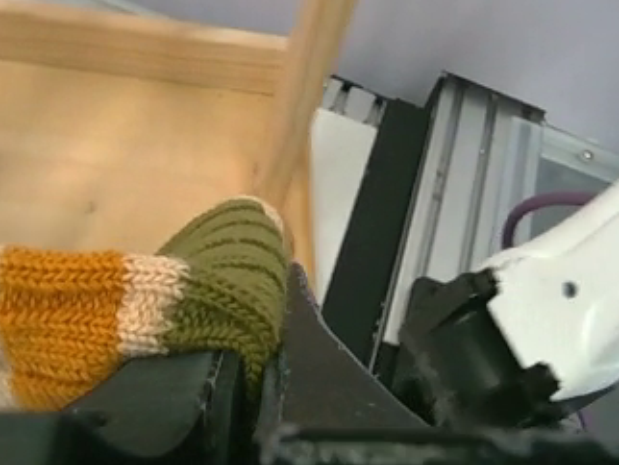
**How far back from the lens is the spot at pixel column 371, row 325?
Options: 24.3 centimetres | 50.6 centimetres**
50.6 centimetres

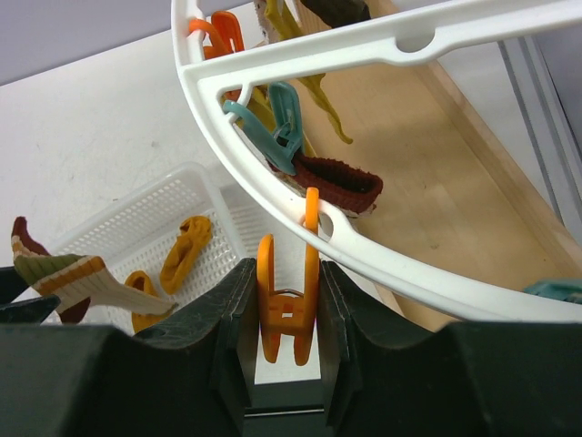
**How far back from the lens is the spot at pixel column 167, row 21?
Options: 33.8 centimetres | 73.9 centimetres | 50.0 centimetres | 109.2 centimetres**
73.9 centimetres

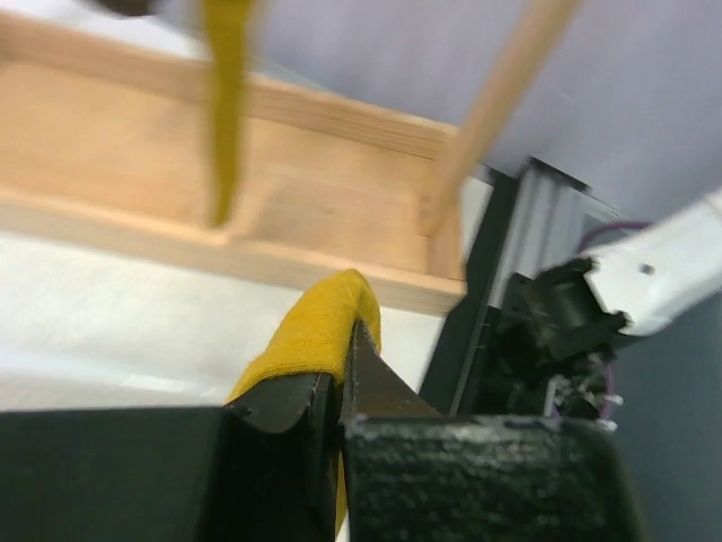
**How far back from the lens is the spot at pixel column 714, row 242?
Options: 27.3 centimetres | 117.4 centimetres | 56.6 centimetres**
27.3 centimetres

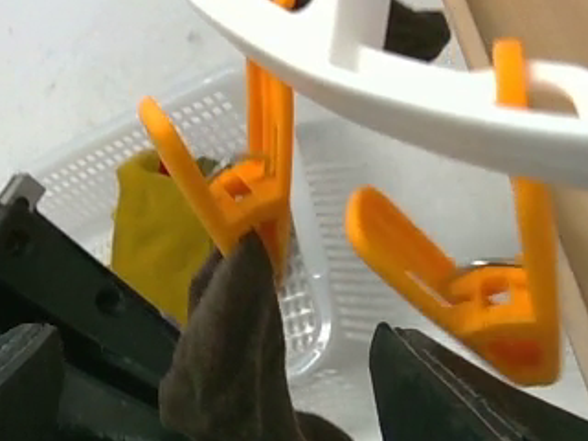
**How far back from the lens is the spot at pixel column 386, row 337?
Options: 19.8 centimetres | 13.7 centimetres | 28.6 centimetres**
13.7 centimetres

